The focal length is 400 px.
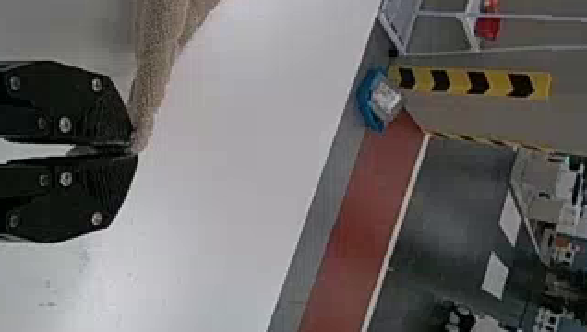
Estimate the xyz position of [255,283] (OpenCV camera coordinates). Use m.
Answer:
(-0.042, 0.127, 0.440)

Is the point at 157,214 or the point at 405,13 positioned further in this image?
the point at 405,13

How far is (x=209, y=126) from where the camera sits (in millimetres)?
348

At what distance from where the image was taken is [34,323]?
10.35 inches

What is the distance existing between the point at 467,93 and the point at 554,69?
14.95 inches

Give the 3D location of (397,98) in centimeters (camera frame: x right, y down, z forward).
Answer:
(54.8, -35.9, 214.5)

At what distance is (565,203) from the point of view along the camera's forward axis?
23.863 ft

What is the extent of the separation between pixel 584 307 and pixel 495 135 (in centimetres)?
1201.0

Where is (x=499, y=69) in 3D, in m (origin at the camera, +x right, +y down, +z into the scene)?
(1.007, -0.478, 2.002)

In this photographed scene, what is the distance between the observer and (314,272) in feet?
6.96

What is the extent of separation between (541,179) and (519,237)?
190.3 centimetres

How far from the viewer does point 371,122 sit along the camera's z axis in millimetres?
2188

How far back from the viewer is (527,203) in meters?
7.10

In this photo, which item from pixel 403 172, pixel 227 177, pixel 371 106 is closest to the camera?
pixel 227 177

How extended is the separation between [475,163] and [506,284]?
13.718ft

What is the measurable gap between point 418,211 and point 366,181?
40.95 inches

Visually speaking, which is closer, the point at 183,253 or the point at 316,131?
the point at 183,253

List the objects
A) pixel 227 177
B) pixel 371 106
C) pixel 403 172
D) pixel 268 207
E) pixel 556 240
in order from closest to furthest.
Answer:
pixel 227 177
pixel 268 207
pixel 371 106
pixel 403 172
pixel 556 240

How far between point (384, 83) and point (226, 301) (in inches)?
74.44

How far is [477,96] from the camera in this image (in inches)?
84.08

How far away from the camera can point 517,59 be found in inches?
77.58

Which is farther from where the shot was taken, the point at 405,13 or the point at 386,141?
the point at 386,141

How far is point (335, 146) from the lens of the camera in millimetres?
2039
